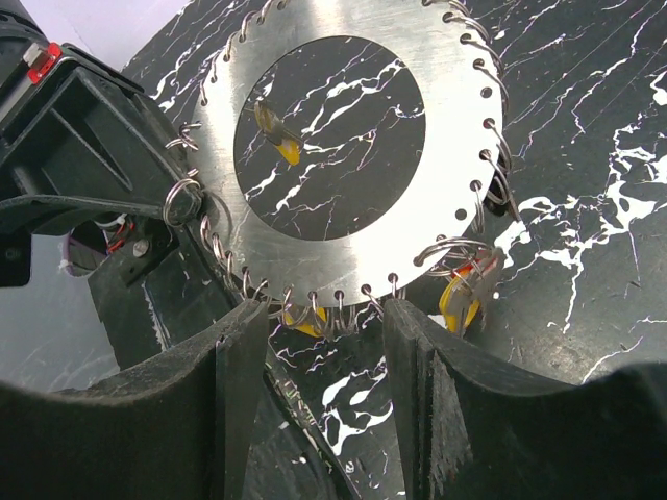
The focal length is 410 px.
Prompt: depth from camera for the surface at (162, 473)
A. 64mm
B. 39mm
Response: A

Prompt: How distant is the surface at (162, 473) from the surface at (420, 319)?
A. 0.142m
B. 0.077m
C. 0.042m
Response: B

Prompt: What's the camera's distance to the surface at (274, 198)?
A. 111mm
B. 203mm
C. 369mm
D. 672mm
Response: C

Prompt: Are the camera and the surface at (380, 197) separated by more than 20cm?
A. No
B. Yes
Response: B

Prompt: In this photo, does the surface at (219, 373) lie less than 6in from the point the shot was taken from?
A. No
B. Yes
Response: B

